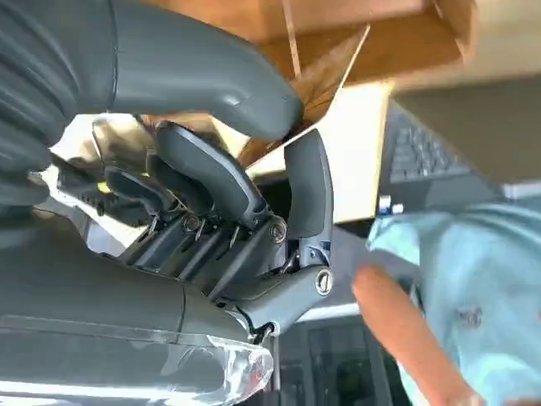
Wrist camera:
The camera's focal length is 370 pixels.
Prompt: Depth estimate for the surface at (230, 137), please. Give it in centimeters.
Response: The surface at (230, 137) sits about 43.3 centimeters away.

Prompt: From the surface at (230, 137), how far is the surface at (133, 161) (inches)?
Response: About 4.3 inches.

